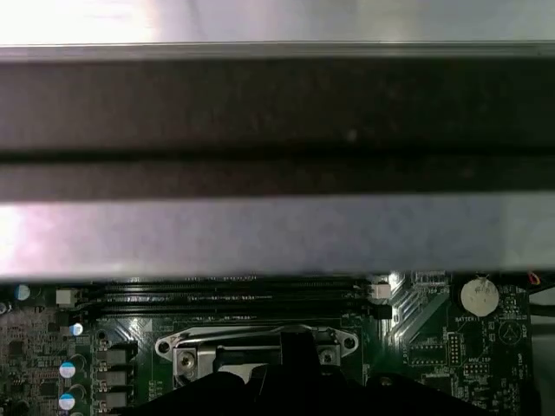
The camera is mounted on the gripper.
- Not the pixel distance, the real one: how far is the cover at 205,357 from the point at 99,31?
- 196 mm
- Guess how far the point at 458,22 is from the lens.
- 207 mm
- For this image, is the cover at 205,357 less than 400 mm away from the camera? (yes/no)
- yes
- Find the depth of the point at 517,312.
- 178 mm
- In this image, which is closer: the point at 322,335 or the point at 99,31?
- the point at 322,335
- Need depth of the point at 66,354 from the camera.
- 172 mm
- I'd like the distance from the camera to the point at 49,304.
- 173 mm
